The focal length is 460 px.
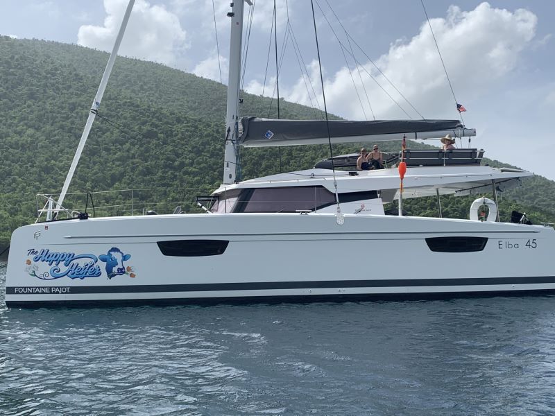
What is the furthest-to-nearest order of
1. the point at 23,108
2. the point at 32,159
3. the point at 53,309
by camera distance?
the point at 23,108 > the point at 32,159 > the point at 53,309

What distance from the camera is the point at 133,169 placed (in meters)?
29.2

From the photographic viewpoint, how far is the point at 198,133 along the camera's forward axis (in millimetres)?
34812

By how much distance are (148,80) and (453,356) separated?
55.4 metres

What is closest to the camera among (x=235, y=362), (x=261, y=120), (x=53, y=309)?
(x=235, y=362)

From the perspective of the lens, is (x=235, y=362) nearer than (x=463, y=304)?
Yes

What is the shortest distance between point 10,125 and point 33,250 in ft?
105

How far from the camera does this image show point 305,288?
7.17 meters

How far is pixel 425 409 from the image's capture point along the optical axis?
11.9ft

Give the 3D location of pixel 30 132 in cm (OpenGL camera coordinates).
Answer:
(-1741, 536, -3253)

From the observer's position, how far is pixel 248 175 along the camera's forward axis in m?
25.7

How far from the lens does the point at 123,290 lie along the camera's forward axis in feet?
22.9

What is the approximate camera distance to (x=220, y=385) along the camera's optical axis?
4.11 m

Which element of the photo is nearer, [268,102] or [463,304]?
[463,304]

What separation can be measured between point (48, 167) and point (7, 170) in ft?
7.28

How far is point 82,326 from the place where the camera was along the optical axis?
6027 mm

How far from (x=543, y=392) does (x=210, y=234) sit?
4.64 metres

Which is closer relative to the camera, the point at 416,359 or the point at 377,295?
the point at 416,359

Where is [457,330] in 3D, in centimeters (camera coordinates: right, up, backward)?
(225, -153, -575)

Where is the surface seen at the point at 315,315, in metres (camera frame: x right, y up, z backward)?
(0.53, -1.50, -6.46)

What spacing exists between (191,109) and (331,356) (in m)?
46.2

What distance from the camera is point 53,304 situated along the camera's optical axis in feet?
23.0

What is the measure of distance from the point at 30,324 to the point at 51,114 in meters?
34.0
